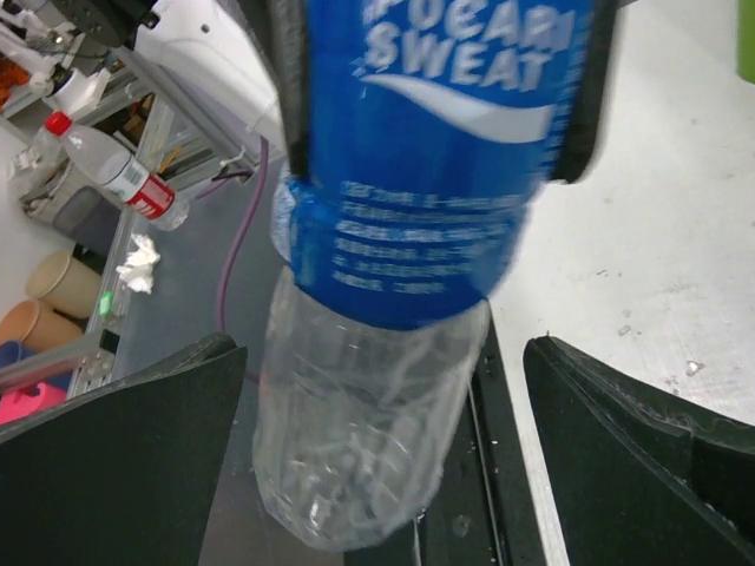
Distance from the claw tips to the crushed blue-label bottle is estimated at 8.4 cm.
